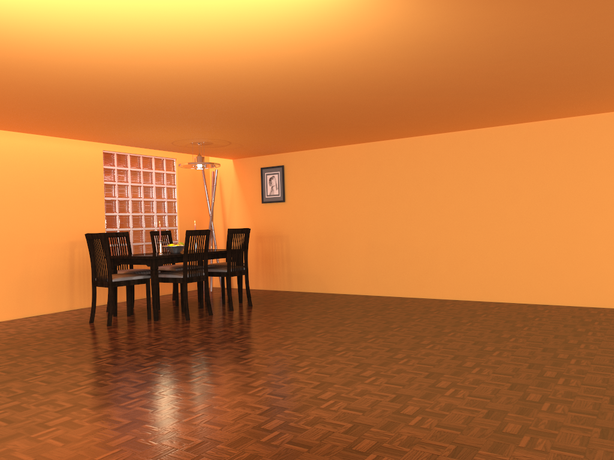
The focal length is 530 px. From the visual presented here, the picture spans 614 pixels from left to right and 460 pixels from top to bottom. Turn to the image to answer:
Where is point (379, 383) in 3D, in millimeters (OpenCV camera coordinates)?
(364, 775, 2680)

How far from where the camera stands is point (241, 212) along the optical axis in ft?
22.9

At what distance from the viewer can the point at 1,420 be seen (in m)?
2.32

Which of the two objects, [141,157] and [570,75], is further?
[141,157]

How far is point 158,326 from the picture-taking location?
14.7ft

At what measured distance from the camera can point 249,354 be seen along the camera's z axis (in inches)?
133

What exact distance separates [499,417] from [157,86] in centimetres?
267

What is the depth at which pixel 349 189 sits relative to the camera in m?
6.09

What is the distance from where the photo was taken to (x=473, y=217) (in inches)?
209

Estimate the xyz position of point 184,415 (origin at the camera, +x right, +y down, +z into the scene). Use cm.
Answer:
(-53, 81, 230)

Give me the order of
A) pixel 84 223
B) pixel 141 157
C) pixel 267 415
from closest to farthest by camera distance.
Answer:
1. pixel 267 415
2. pixel 84 223
3. pixel 141 157

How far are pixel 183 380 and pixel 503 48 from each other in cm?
245

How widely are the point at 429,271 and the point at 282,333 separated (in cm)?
218

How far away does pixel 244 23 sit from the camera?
2.36 m

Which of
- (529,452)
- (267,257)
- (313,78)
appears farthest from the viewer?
(267,257)

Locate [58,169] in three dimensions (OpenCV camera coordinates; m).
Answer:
(-2.56, -0.62, 5.47)

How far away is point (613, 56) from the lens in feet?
9.89

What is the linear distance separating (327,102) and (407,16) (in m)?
1.61

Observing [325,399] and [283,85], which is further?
[283,85]

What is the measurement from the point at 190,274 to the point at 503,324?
2.68 meters

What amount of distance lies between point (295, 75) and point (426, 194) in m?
2.79

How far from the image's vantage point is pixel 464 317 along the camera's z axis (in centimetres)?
443
